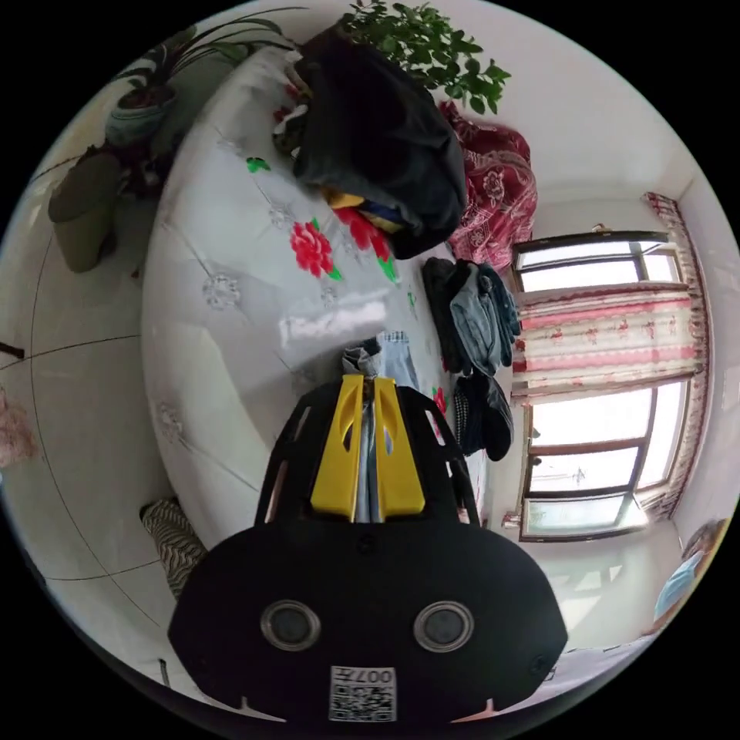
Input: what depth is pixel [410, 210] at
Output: Approximately 50.6 centimeters.
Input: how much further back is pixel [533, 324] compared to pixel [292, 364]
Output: Approximately 220.3 centimeters.
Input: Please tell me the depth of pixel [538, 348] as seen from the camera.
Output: Approximately 261.0 centimeters.
